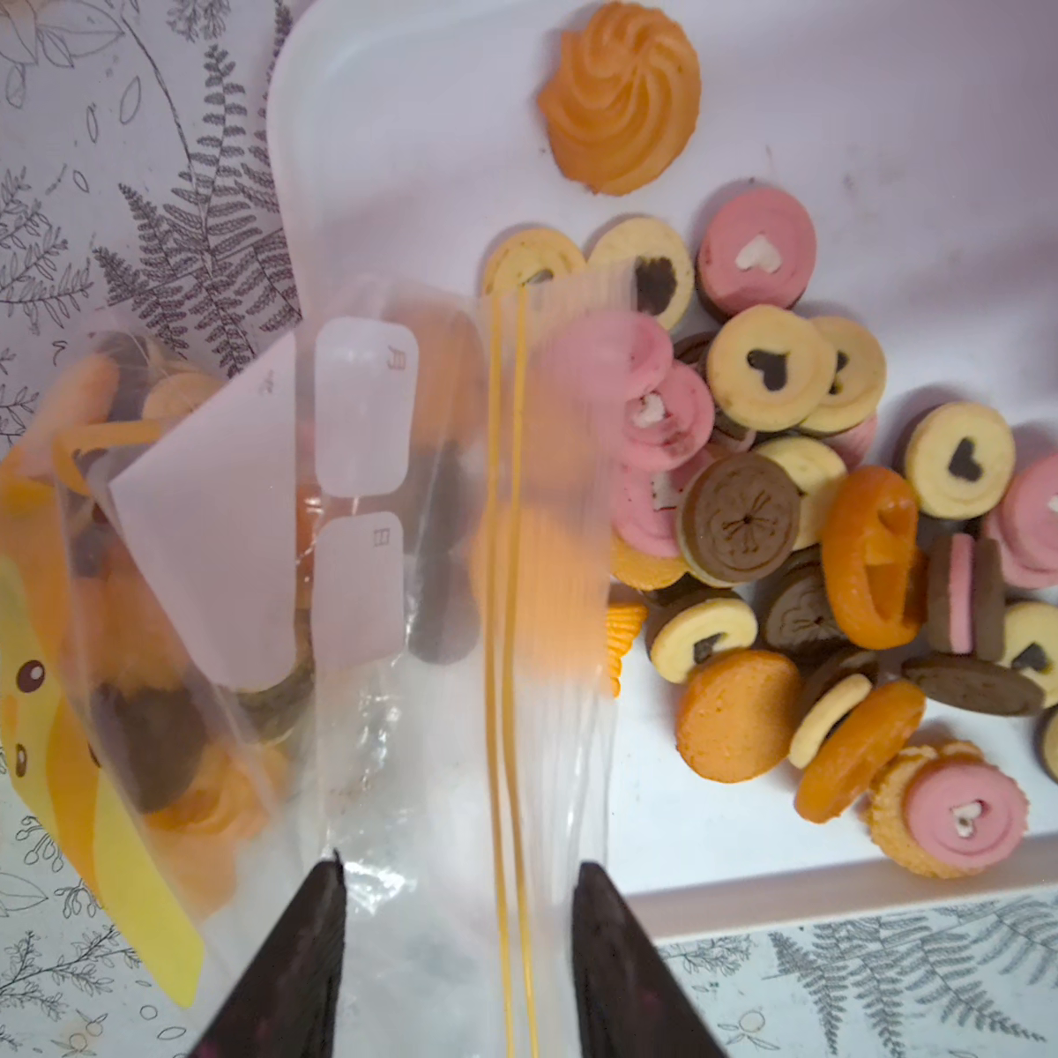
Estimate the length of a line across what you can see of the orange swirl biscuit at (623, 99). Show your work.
True size ≈ 4.0 cm
Endpoints: (554, 73), (694, 126)
Size in the image = √((694 - 554)² + (126 - 73)²) = 150 px
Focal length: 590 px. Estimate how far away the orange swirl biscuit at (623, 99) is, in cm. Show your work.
Distance = focal length · true size / size in the image = 590 · 4.0 / 150 = 15.7 cm
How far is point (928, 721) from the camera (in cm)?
18.3
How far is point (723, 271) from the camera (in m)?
0.162
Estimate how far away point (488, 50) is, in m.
0.164
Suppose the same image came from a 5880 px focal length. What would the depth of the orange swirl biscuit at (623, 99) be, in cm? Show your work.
Distance = focal length · true size / size in the image = 5880 · 4.0 / 150 = 156.8 cm
